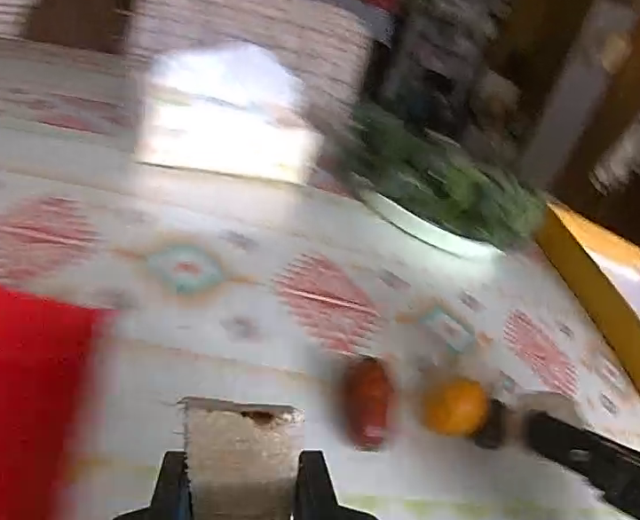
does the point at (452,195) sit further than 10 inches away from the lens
Yep.

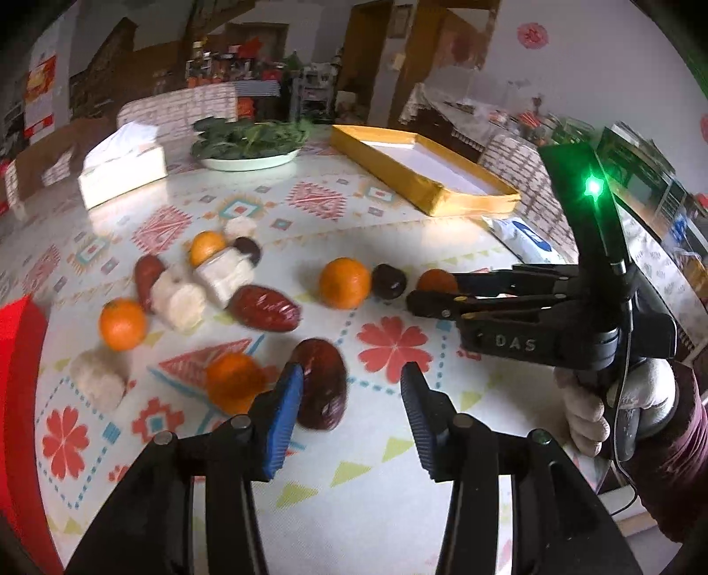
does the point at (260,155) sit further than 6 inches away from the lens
Yep.

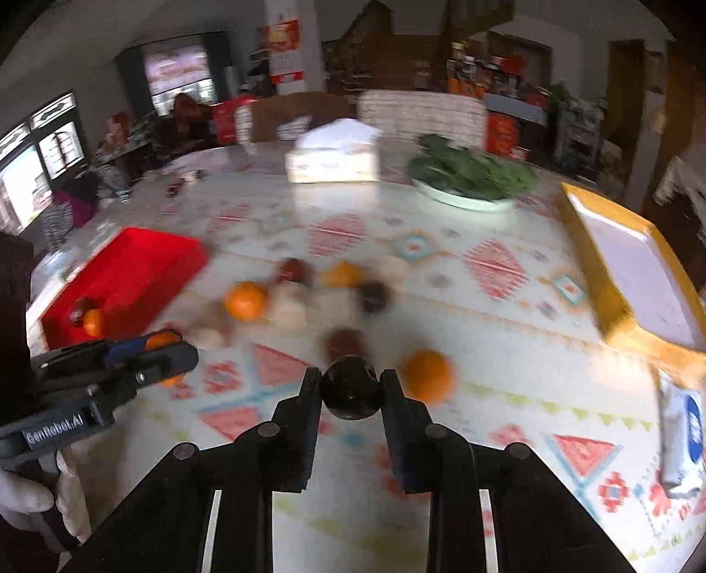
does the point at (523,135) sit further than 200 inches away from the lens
Nope.

